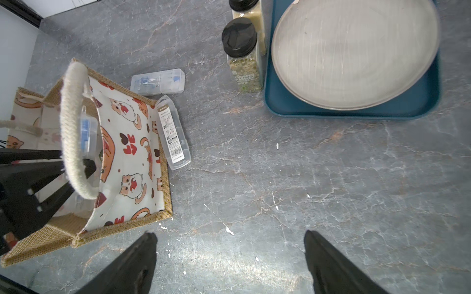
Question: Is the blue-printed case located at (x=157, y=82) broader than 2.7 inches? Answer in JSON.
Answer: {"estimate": false}

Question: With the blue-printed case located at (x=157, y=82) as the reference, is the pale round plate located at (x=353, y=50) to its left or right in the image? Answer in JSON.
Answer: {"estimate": "right"}

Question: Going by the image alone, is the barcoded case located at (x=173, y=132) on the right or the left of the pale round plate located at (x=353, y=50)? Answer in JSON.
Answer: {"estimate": "left"}

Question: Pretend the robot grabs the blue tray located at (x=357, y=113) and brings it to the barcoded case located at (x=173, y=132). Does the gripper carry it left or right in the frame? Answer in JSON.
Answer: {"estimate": "left"}

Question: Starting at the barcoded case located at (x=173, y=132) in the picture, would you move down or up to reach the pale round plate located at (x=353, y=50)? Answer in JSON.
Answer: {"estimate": "up"}

